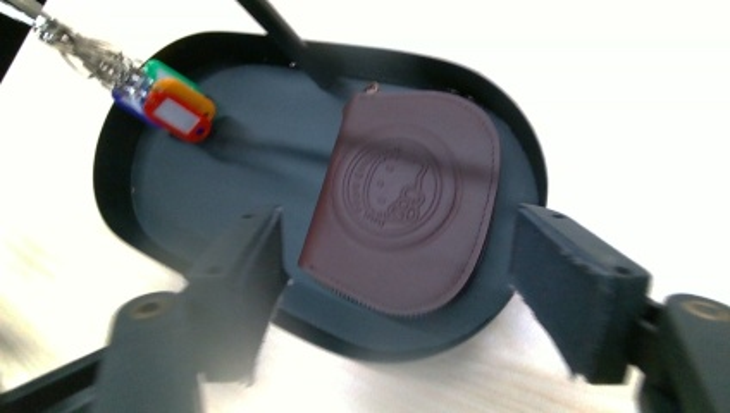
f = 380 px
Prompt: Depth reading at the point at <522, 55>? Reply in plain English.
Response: Approximately 20.4 cm.

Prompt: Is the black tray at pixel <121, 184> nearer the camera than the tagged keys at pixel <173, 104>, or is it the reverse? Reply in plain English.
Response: the tagged keys

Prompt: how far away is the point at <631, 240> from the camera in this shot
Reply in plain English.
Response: The depth is 16.5 cm.

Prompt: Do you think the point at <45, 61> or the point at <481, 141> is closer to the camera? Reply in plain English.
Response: The closer one is the point at <481, 141>.

